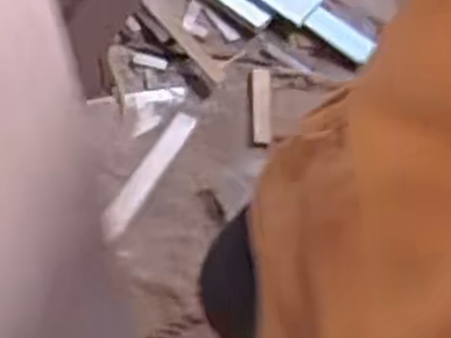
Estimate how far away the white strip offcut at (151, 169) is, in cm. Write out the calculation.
Edges: (189, 113), (106, 236)
True span ≈ 25.3 cm
Span in pixels = √((189 - 106)² + (236 - 113)²) = 148 px
Focal length ≈ 890 px
Depth = focal length · true span / span in pixels = 890 · 25.3 / 148 = 152.1 cm
